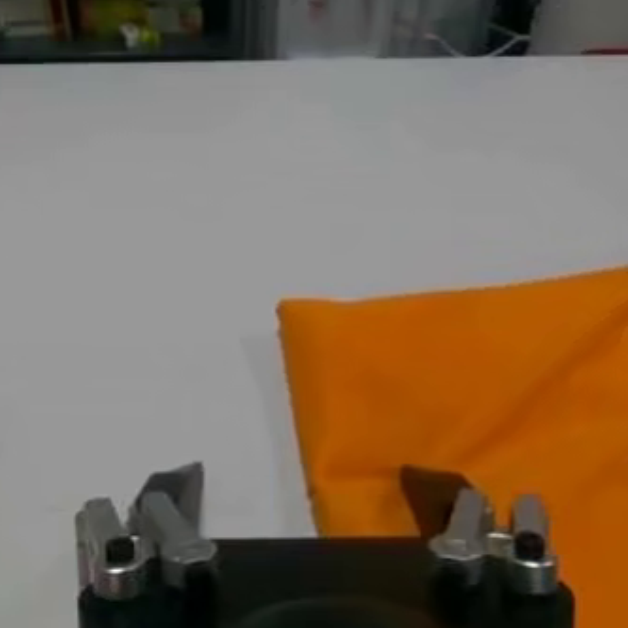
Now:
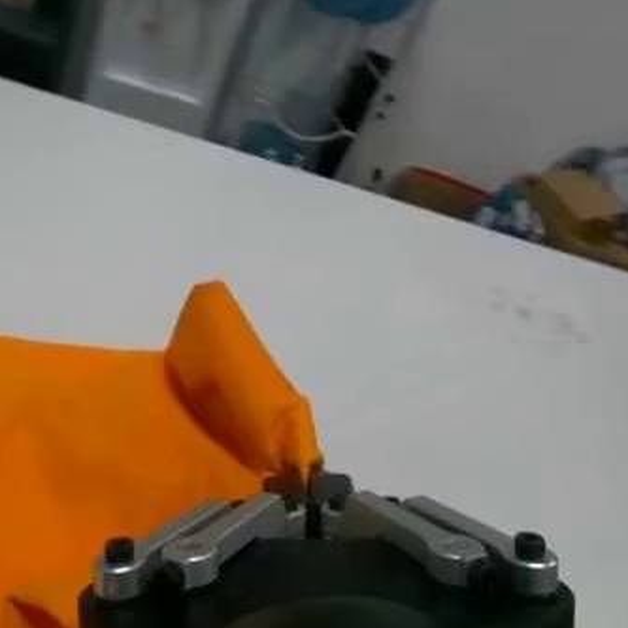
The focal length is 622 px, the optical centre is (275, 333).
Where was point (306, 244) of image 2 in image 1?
out of view
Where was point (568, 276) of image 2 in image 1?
out of view
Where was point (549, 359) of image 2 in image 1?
out of view
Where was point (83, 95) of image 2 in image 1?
hidden
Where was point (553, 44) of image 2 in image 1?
out of view
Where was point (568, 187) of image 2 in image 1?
out of view
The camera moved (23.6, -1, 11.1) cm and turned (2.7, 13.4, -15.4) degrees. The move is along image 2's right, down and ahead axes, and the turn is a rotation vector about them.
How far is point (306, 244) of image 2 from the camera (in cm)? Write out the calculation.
Same point in image 1: out of view, so can't triangulate
Depth ≈ 49.3 cm
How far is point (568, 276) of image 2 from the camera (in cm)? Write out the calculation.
Same point in image 1: out of view, so can't triangulate
Depth ≈ 68.4 cm
